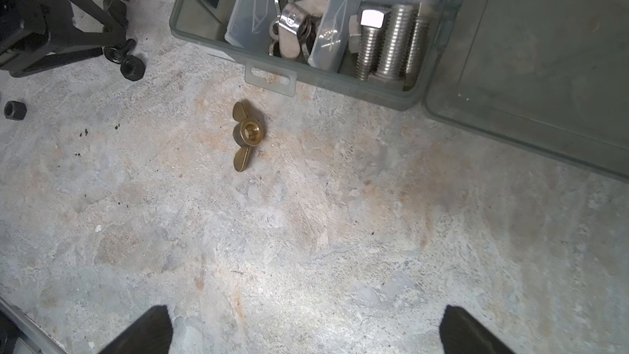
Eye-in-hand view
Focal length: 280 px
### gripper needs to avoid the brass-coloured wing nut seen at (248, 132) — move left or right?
right

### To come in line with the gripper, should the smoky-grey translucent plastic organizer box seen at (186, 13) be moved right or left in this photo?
right

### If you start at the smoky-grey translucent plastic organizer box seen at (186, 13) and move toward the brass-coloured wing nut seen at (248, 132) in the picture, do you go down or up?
down

